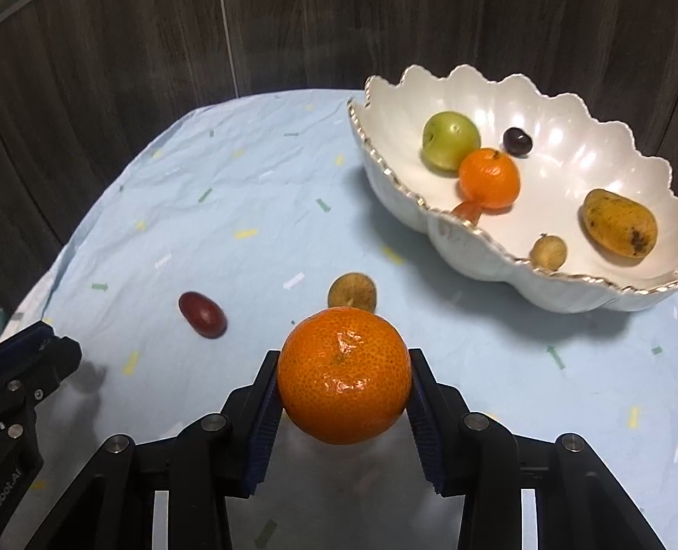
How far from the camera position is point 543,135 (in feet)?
0.897

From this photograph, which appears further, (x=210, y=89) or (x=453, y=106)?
(x=210, y=89)

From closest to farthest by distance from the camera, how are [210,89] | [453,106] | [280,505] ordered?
[280,505] < [453,106] < [210,89]

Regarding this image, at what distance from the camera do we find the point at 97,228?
0.232 metres

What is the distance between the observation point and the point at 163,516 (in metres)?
0.111

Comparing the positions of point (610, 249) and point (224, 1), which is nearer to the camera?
point (610, 249)

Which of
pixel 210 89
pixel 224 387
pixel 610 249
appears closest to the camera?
pixel 224 387

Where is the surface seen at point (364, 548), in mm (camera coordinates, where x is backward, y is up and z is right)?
(-107, -115, 10)

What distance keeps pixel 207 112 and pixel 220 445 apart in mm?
401

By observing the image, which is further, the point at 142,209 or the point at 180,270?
the point at 142,209

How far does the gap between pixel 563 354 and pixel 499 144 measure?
0.712 feet

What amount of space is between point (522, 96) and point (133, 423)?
0.420 meters

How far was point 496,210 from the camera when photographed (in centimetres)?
22.7

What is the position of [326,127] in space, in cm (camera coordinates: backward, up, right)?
(-32.4, 15.2, -1.4)

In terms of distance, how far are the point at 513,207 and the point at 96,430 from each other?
314mm

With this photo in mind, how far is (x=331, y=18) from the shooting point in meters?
0.389

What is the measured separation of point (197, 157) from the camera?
0.294 m

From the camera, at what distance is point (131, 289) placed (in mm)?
195

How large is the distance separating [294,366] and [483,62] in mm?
650

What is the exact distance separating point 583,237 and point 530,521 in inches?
7.99

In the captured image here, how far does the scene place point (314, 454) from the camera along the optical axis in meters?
0.136

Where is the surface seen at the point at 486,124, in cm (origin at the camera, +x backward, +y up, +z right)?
(-29.0, 15.1, 14.7)

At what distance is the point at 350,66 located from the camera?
46.1 cm
